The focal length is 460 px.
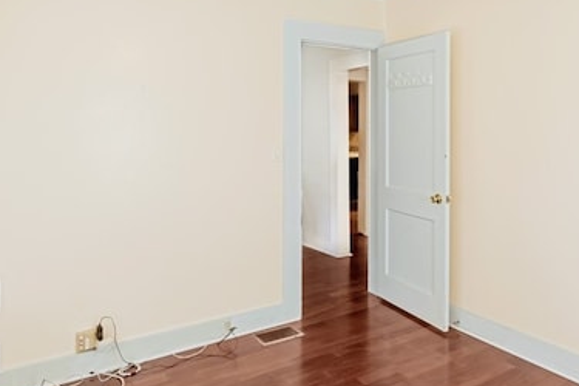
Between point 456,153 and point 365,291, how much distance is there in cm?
152

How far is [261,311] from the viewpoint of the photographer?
3381 mm

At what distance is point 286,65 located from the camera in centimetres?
328

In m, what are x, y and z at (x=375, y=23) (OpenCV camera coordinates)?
(0.72, -1.41, 3.67)

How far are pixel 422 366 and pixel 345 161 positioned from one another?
2.70 metres

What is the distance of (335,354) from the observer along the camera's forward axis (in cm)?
301

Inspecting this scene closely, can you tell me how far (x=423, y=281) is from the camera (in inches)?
134

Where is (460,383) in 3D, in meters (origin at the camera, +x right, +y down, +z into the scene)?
(0.95, 1.04, 2.62)

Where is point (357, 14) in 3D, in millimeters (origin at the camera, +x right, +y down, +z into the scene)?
(554, -1450, 3575)

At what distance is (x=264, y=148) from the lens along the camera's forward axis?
3.28 meters

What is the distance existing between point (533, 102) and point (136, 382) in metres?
2.83

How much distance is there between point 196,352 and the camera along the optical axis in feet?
10.2

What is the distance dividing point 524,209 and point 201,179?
2.07 m

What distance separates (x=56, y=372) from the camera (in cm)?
275

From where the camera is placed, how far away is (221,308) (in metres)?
3.24

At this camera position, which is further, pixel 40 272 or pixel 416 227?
pixel 416 227

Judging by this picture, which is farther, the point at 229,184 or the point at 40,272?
the point at 229,184

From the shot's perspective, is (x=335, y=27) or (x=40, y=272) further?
(x=335, y=27)

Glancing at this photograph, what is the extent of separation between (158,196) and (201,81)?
79 centimetres

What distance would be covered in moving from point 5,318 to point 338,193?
130 inches

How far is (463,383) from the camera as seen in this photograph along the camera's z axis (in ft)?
8.58
